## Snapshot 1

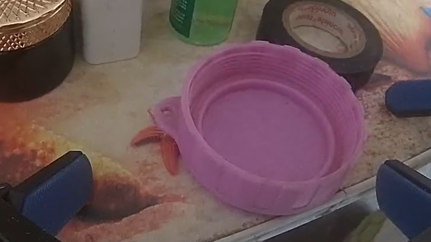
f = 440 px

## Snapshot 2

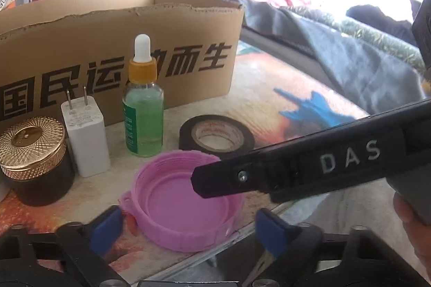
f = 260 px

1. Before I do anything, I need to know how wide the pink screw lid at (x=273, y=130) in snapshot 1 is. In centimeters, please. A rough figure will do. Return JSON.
{"value_cm": 7}
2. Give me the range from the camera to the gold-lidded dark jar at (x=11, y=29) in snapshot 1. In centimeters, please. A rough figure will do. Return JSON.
{"value_cm": 14}
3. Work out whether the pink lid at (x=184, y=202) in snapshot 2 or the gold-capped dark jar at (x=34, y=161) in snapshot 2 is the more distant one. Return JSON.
{"value": "pink lid"}
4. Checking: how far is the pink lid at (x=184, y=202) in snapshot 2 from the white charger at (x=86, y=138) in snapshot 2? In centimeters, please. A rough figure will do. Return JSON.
{"value_cm": 8}
